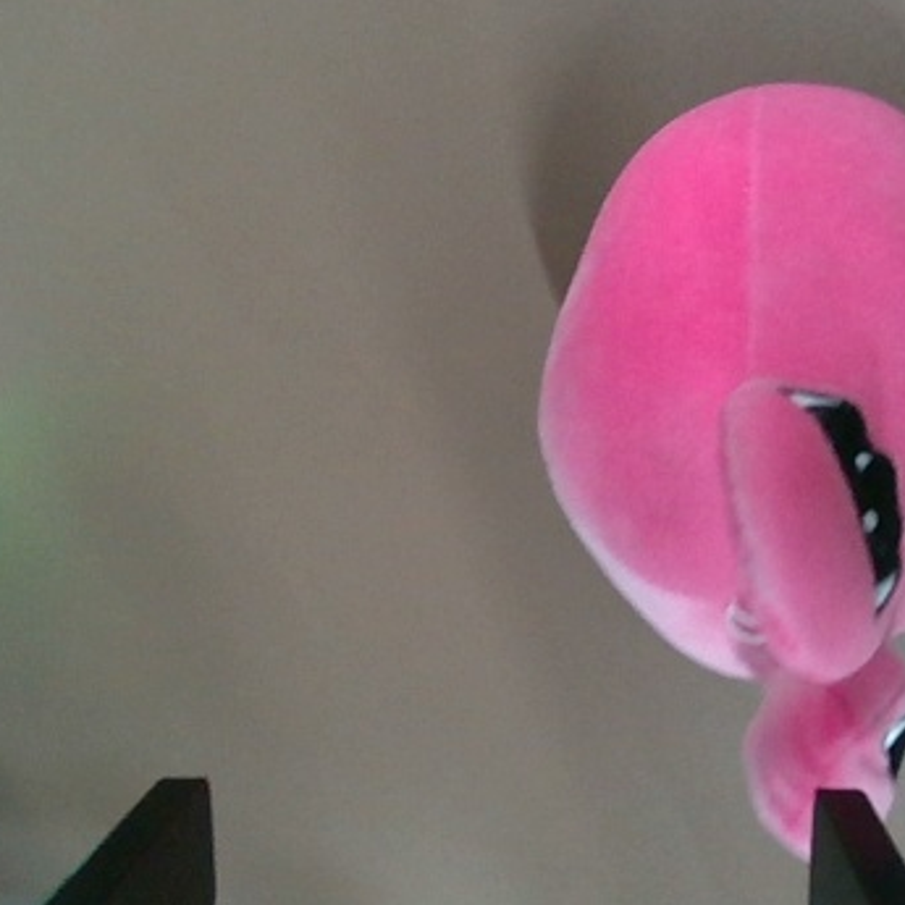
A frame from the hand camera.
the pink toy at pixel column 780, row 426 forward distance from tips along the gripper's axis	4.5 centimeters
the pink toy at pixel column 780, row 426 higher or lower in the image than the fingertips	Higher
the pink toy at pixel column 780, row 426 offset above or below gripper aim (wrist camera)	Up by 6.6 centimeters
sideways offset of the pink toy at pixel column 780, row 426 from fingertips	Right by 5.1 centimeters
